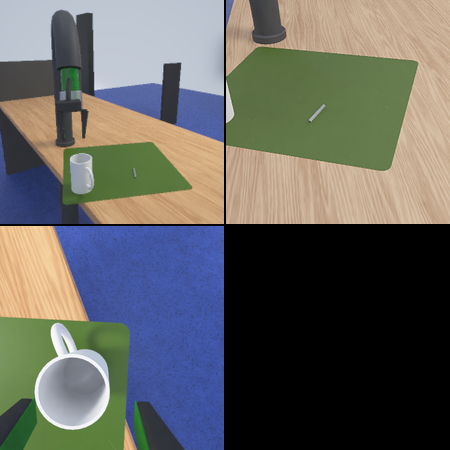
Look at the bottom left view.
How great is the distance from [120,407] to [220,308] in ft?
2.947

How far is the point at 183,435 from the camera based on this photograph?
3.092ft

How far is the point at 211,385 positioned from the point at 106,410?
33.45 inches

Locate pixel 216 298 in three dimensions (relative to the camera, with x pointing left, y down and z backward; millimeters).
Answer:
(-512, -196, -960)

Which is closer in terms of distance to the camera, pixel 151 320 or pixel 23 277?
pixel 23 277

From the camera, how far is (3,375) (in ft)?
0.873

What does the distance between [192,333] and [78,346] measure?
81.4cm

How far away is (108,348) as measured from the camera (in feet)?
0.892

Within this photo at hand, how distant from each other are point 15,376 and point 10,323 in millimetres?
78

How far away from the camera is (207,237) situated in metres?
0.964

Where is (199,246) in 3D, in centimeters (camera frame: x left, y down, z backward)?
(-43.0, -45.4, -96.2)

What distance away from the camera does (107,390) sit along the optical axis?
0.548 ft

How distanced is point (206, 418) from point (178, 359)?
0.312m

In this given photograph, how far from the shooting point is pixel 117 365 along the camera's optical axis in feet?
0.892

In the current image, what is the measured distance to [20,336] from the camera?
0.880 feet

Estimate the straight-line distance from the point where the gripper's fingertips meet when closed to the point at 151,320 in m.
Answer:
0.884

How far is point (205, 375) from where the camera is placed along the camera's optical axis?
0.951 metres

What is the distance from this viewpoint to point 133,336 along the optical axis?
3.095 feet

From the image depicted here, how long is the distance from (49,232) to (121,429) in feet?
0.997

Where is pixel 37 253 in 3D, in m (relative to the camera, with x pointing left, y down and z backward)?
(0.108, -0.123, -0.271)

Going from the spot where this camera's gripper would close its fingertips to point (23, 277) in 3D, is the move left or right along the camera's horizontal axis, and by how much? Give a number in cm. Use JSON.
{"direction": "left", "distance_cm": 11.5}
